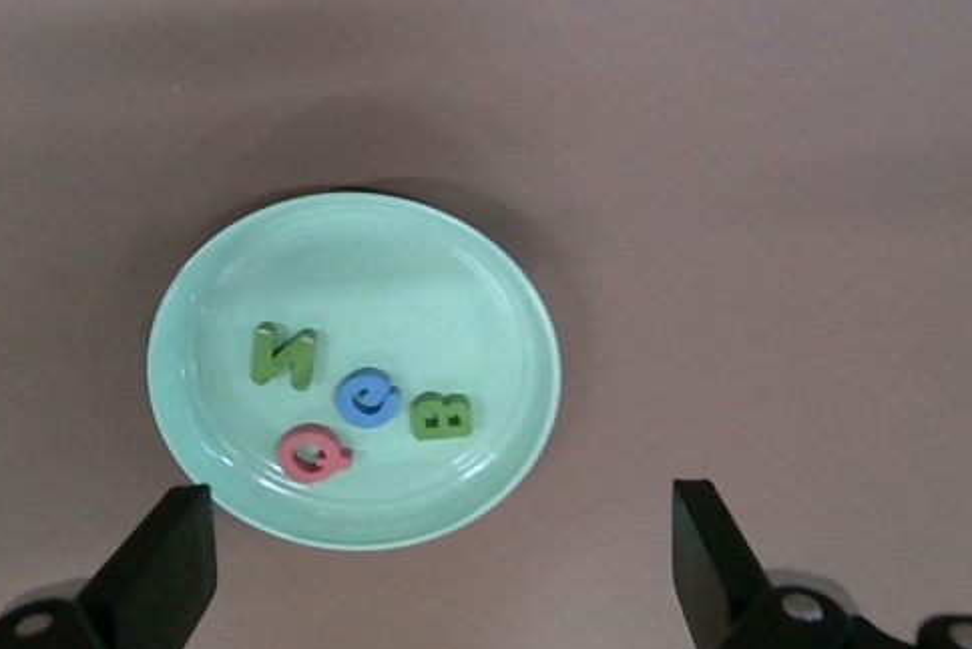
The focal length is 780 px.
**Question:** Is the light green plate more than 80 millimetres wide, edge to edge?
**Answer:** Yes.

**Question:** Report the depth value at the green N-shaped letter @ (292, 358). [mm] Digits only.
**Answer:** 387

